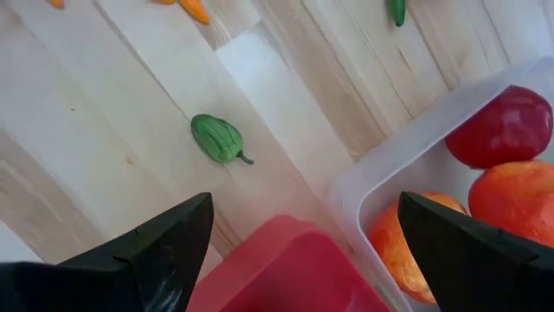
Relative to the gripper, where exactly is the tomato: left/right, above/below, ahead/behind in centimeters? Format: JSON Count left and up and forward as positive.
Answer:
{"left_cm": -14.7, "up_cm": 0.8, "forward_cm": 9.3}
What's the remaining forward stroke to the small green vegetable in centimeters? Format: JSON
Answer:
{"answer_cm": 8.7}
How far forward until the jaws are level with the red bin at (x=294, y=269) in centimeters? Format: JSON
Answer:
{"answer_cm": 8.7}
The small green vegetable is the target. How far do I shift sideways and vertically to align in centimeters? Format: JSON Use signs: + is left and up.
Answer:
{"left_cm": 5.2, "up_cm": 0.1}
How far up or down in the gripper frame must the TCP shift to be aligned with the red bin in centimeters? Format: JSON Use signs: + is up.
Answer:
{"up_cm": -11.0}
